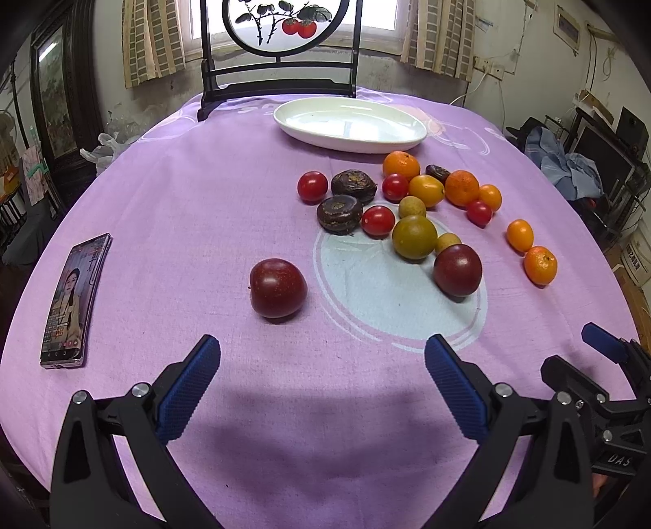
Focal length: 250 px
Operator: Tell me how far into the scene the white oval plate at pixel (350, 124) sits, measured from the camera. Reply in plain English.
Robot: From where the picture was taken, the white oval plate at pixel (350, 124) is about 39.4 centimetres away.
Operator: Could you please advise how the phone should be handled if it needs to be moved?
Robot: Grip its edges gently
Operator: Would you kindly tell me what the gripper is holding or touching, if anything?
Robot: Nothing; its jaws are open
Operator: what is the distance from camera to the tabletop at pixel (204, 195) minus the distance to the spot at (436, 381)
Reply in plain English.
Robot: From the viewpoint, the tabletop at pixel (204, 195) is farther than the spot at (436, 381) by approximately 16.1 centimetres.
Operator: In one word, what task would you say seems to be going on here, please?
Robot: Sorting
